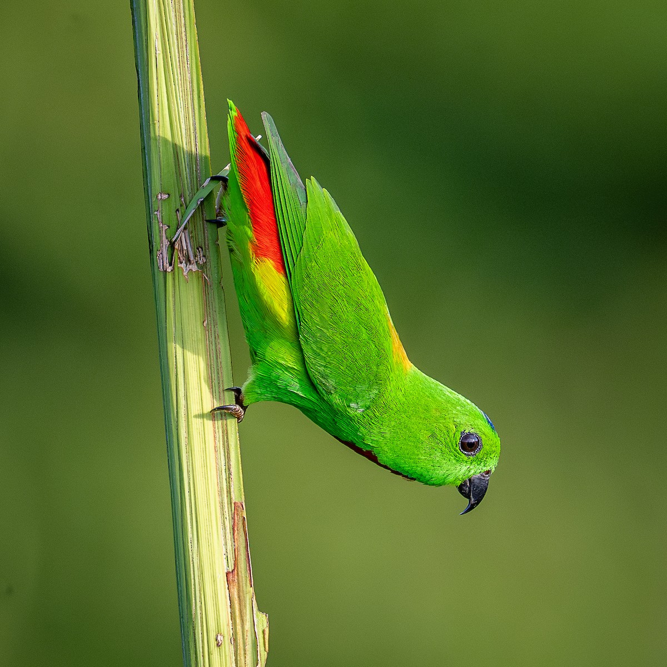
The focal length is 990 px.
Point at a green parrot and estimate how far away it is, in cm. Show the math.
Position in the image: (333, 329)
Edge pixels: (230, 102), (463, 512)
Span in pixels = sqrt((463 - 230)**2 + (512 - 102)**2) = 472 px
Actual span ~ 12.0 cm
Depth = focal length * actual span / span in pixels = 990 * 12.0 / 472 = 25.2 cm
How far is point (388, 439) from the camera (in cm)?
24.9
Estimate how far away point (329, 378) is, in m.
0.247
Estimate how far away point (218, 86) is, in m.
0.348
